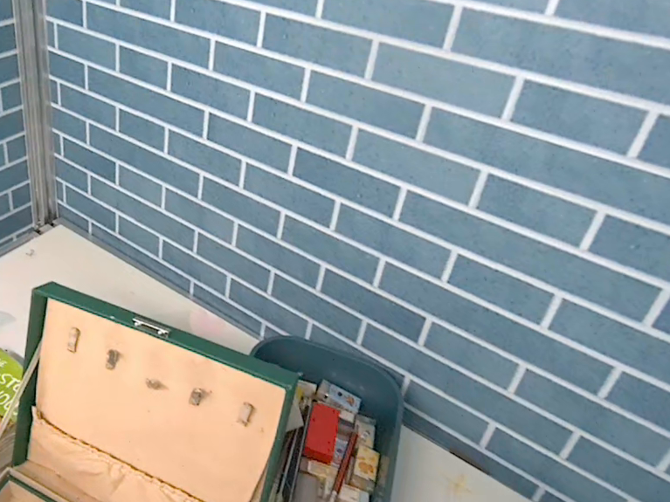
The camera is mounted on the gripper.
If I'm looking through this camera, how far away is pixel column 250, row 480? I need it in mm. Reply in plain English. The camera depth at pixel column 250, row 480 is 481 millimetres.
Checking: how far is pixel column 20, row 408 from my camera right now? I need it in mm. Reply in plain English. The z-distance from the camera to pixel column 20, row 408 is 480 millimetres.
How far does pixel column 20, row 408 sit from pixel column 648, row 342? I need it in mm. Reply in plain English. distance from pixel column 648, row 342 to pixel column 20, row 408 is roughly 548 millimetres
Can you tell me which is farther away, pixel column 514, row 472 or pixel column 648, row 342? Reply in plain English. Of pixel column 514, row 472 and pixel column 648, row 342, the one sitting further away is pixel column 514, row 472.
